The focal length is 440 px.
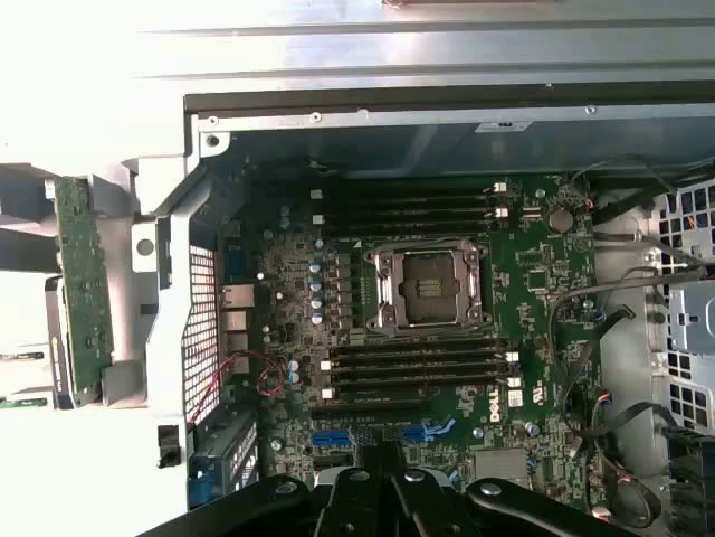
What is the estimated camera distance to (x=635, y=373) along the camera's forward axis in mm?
382

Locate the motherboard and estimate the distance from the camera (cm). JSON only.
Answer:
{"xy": [536, 281], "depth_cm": 36.7}

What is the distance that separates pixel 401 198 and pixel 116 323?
10.30 inches

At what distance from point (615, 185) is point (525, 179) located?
0.08 m

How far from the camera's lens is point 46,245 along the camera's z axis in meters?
0.35

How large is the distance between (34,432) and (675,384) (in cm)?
54.3

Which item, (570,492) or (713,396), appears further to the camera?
(570,492)

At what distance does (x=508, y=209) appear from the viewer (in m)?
0.36

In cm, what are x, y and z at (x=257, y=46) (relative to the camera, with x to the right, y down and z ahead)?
(-8.8, -20.2, 38.8)

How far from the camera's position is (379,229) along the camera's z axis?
14.32 inches

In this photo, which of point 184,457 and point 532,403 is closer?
point 184,457

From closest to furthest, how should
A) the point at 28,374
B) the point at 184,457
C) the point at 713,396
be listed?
the point at 184,457
the point at 713,396
the point at 28,374

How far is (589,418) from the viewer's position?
14.24 inches

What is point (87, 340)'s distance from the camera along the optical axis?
1.024 ft

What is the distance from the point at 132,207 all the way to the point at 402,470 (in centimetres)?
34.9

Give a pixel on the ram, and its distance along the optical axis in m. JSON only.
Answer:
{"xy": [84, 285], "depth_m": 0.313}

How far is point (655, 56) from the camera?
391 mm

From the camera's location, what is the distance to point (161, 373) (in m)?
0.21

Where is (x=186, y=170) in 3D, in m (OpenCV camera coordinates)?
(-0.084, -0.050, 0.215)
